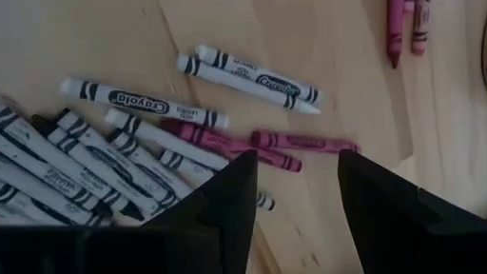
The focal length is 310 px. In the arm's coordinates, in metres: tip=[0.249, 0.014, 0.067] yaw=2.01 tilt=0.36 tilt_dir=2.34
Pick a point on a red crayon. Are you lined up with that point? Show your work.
Red crayon: pixel (264, 139)
Spot straight below the gripper: (244, 105)
Gap right in the image ≈ 0.012 m
Gap up in the image ≈ -0.022 m
Image right, in the arm's axes = (cos(yaw), sin(yaw)) = (cos(2.01), sin(2.01)) = (-0.425, 0.905)
Image up, in the arm's axes = (-sin(yaw), cos(yaw)) = (-0.905, -0.425)
Move = gap right · image right + gap up · image up = 0.012 · (-0.425, 0.905) + (-0.022) · (-0.905, -0.425) = (0.015, 0.020) m
Goal = tip + move = (0.249, 0.014) + (0.015, 0.020) = (0.264, 0.034) m
Distance to move = √(0.015² + 0.020²) = 0.025 m
Lined up (within 0.02 m)? 0.025 ≥ 0.02, so no
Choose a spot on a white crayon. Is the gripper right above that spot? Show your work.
White crayon: pixel (216, 58)
Spot straight below the gripper: (244, 105)
Gap right in the image ≈ -0.016 m
Gap up in the image ≈ 0.029 m
Image right, in the arm's axes = (cos(yaw), sin(yaw)) = (cos(2.01), sin(2.01)) = (-0.425, 0.905)
Image up, in the arm's axes = (-sin(yaw), cos(yaw)) = (-0.905, -0.425)
Move = gap right · image right + gap up · image up = -0.016 · (-0.425, 0.905) + 0.029 · (-0.905, -0.425) = (-0.019, -0.027) m
Goal = tip + move = (0.249, 0.014) + (-0.019, -0.027) = (0.230, -0.013) m
Distance to move = √((-0.019)² + (-0.027)²) = 0.033 m
Lined up (within 0.02 m)? 0.033 ≥ 0.02, so no
